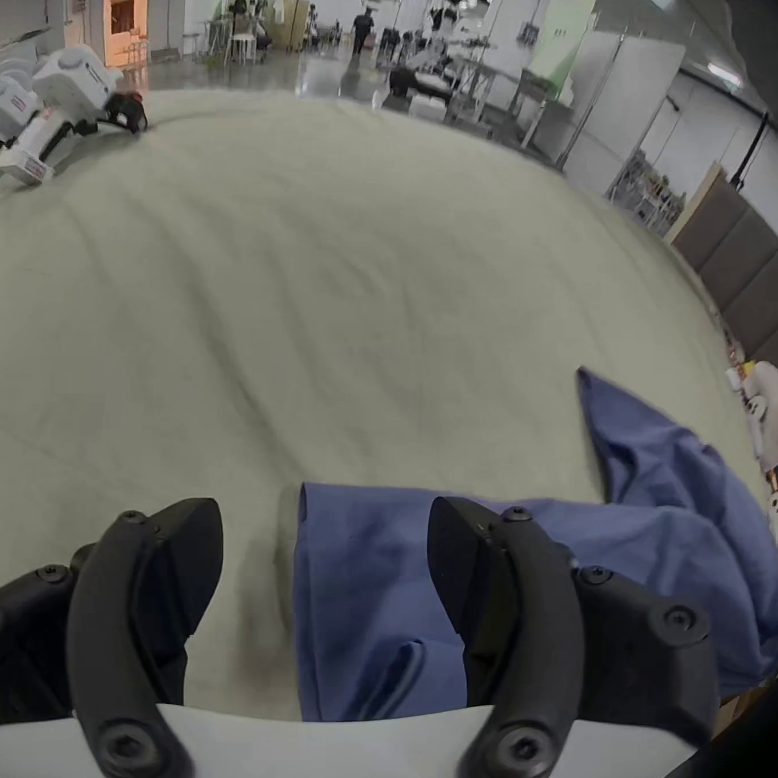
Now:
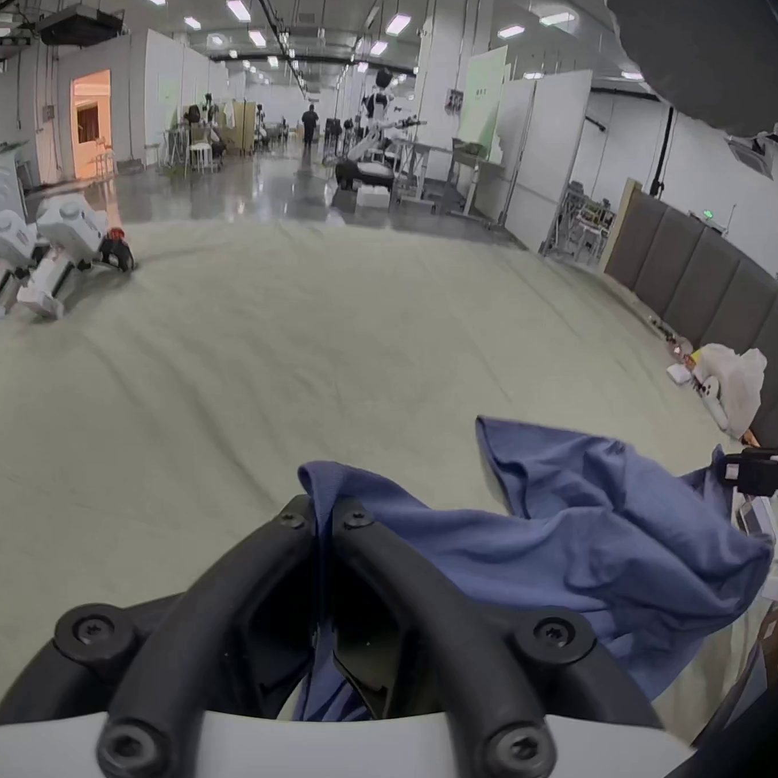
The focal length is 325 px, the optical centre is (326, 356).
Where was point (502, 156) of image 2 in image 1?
[572, 99]
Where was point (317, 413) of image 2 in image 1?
[375, 320]
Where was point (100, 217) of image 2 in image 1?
[112, 73]
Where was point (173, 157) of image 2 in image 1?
[213, 47]
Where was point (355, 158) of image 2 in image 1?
[413, 67]
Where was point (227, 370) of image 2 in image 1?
[245, 242]
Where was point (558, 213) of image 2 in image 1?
[621, 172]
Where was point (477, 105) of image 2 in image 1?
[554, 44]
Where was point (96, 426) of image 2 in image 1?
[49, 313]
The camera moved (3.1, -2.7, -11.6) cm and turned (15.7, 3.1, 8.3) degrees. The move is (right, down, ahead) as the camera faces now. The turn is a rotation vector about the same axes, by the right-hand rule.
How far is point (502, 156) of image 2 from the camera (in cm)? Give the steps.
Same point in image 1: (572, 99)
Lens distortion: too large to triangulate
Estimated depth ≈ 277.5 cm
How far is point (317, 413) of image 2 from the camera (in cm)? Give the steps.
Same point in image 1: (375, 320)
Lens distortion: small
Without the rotation = (375, 320) rotated by (-15.7, -3.1, -8.3) degrees = (358, 404)
Disparity in x = 358 - 317 = 41 px
Pixels from centre = 358 - 326 = 32 px
Depth = (focal length · move right - pixels from centre · move ahead) / disparity = (325 · 3.1 - 32 · (-11.6)) / 41 = (1007.5 - (-371.2)) / 41 = 1378.7 / 41 = 33.6 cm
